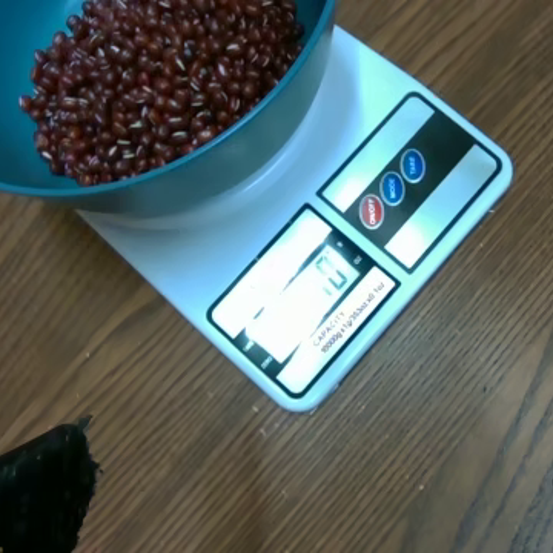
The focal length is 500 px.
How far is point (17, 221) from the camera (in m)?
0.262
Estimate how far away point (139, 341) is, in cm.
24.0
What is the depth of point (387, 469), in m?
0.215
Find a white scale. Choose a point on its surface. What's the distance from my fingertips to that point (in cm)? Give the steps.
Where the fingertips would meet: at (331, 454), depth ≈ 9.5 cm
White scale: at (292, 266), depth ≈ 22.1 cm
Forward = object depth − fingertip depth = 22.1 − 9.5 = 12.6 cm
Right of the fingertips ≈ -1.9 cm
Down from the fingertips ≈ -3.9 cm
Distance = √(forward² + right² + down²) = √(12.6² + (-1.9)² + (-3.9)²) = 13.3 cm
